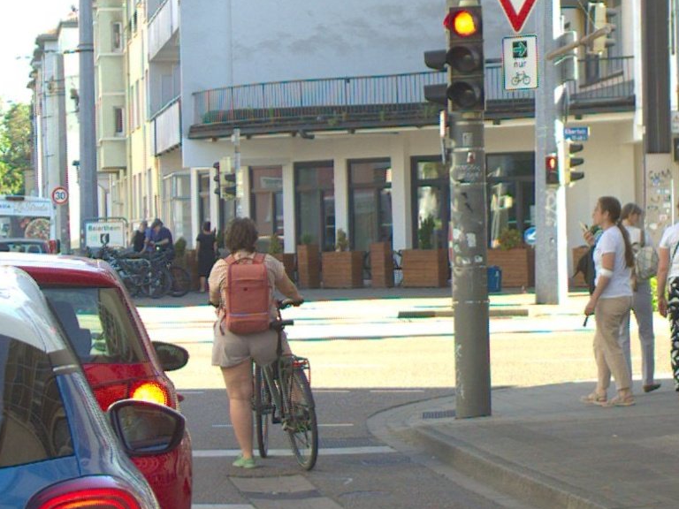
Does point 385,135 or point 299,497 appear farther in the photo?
point 385,135

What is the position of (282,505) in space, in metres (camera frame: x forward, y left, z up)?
(17.87, 0.33, -1.47)

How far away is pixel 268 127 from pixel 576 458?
44709 mm

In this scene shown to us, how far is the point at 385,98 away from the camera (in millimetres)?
74334

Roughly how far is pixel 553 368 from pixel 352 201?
42352 mm

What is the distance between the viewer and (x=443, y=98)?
244 ft

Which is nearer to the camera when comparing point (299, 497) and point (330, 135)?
point (299, 497)

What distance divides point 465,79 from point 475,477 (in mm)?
55642

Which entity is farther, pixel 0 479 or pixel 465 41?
pixel 465 41

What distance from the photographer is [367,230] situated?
6808 cm

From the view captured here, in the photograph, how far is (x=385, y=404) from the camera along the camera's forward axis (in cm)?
2635

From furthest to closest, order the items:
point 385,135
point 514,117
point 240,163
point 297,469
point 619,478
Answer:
1. point 240,163
2. point 385,135
3. point 514,117
4. point 297,469
5. point 619,478

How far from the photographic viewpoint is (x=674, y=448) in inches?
744

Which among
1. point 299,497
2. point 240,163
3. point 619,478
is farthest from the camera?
point 240,163

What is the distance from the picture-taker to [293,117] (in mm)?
73914

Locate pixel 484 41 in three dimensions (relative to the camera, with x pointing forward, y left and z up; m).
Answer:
(74.59, -3.55, 5.18)

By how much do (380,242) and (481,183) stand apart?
11.5 ft

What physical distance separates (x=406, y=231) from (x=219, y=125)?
221 inches

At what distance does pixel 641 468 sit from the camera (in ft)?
58.2

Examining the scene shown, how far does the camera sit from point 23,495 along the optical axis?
227 inches

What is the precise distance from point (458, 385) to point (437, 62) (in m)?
46.1

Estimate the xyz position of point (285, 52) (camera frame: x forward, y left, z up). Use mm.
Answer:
(73975, 1318, 4888)

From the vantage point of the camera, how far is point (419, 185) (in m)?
70.7
